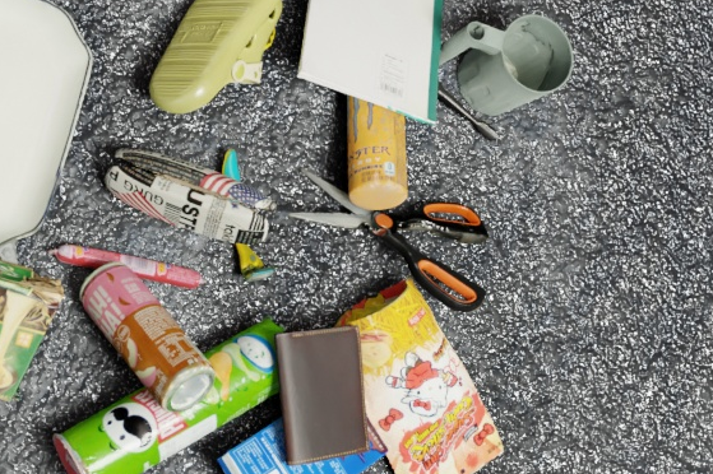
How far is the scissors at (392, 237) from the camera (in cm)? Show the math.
Opposite edges: (293, 212), (469, 311)
Actual span across the view ≈ 20.5 cm
Apparent span = √((469 − 293)² + (311 − 212)²) = 202 px
Focal length ≈ 1170 px
Distance from the camera = focal length × actual span ÷ apparent span = 1170 × 20.5 ÷ 202 = 118.7 cm
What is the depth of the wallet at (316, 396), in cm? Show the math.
Opposite edges: (315, 330), (325, 459)
Actual span across the view ≈ 12.1 cm
Apparent span = √((325 − 315)² + (459 − 330)²) = 129 px
Distance from the camera = focal length × actual span ÷ apparent span = 1170 × 12.1 ÷ 129 = 109.7 cm
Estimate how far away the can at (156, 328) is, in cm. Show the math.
Opposite edges: (93, 271), (200, 401)
Actual span across the view ≈ 15.2 cm
Apparent span = √((200 − 93)² + (401 − 271)²) = 168 px
Distance from the camera = focal length × actual span ÷ apparent span = 1170 × 15.2 ÷ 168 = 105.9 cm
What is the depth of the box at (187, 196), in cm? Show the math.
Opposite edges: (106, 170), (271, 225)
Actual span across the view ≈ 16.4 cm
Apparent span = √((271 − 106)² + (225 − 170)²) = 174 px
Distance from the camera = focal length × actual span ÷ apparent span = 1170 × 16.4 ÷ 174 = 110.3 cm
